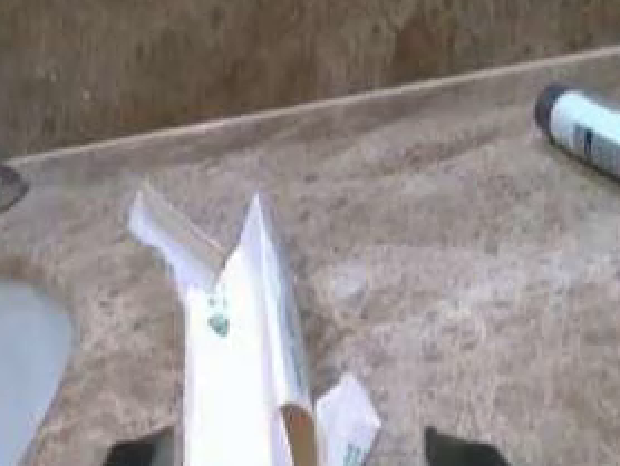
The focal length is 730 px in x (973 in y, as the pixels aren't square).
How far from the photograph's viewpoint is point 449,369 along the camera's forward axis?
0.917 ft

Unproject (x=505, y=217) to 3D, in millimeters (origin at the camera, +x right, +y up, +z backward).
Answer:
(92, 6, -350)

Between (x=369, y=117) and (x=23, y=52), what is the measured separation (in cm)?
28.7

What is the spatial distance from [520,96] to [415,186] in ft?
0.31

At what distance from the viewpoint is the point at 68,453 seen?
11.74 inches

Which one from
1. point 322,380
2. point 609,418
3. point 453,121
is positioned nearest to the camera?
point 609,418

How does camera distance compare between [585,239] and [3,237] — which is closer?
[585,239]

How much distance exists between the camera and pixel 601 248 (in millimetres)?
311

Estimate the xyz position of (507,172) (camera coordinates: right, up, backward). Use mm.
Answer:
(101, 23, -381)

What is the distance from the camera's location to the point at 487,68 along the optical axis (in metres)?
0.48

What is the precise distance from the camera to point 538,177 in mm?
368

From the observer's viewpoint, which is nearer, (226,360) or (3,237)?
(226,360)

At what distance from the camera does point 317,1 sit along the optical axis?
496 mm

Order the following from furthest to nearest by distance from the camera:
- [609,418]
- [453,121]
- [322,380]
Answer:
1. [453,121]
2. [322,380]
3. [609,418]

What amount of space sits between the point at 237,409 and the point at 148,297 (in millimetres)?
146

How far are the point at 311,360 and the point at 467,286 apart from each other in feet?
0.23

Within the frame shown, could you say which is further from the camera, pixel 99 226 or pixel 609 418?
pixel 99 226

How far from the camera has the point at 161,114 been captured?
21.89 inches

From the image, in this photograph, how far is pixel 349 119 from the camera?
19.11 inches

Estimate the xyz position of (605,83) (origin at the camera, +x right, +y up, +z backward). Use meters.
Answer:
(0.170, 0.065, -0.428)

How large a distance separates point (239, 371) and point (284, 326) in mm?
20

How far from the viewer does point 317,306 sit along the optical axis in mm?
335

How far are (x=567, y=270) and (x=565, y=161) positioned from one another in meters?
0.08
